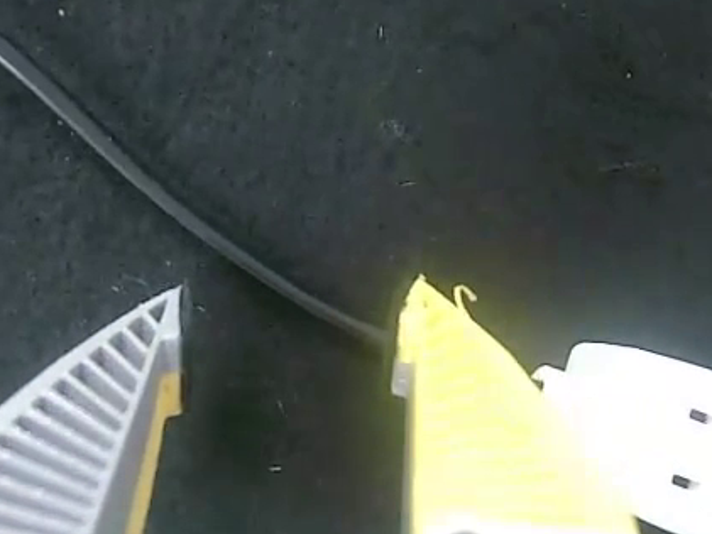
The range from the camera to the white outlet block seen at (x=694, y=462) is 0.142 metres.
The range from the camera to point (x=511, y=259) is 0.156 metres.
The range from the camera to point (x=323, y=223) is 0.148 metres.
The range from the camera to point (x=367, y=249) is 0.150 metres.
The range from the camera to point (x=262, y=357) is 0.145 metres.
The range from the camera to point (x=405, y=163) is 0.152 metres.
